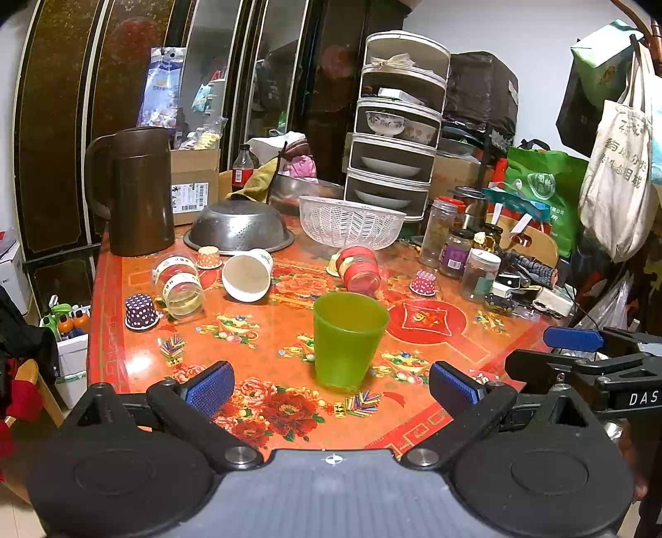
Query: Less than 1000 millimeters from the camera: is that where the floral tabletop at [435, 331] is?
Result: yep
Query: Which is closest to the camera between the white paper cup at [246, 275] and the green cup at [347, 339]?
Result: green cup
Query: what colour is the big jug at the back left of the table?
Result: Dark brown
Query: Camera-to-spot at pixel [404, 178] range? (Unit: millimetres) Digits only.
Result: 754
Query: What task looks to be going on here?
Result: Possibly picking up or arranging cups
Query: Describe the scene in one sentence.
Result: A black gripper with blue pads faces a cluttered table with a floral cover, holding cups, jars, a basket and an upturned metal colander, with cabinets and bags behind.
